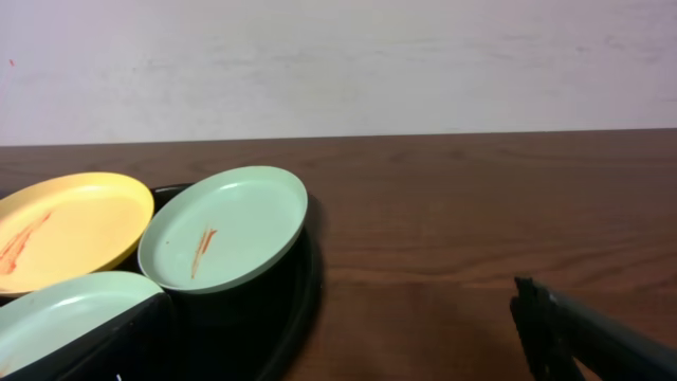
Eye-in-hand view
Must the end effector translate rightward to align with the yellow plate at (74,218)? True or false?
False

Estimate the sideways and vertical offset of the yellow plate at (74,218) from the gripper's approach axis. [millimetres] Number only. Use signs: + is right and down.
[-316, 131]

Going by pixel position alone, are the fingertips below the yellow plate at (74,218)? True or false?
True

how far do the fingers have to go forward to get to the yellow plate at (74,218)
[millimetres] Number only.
284

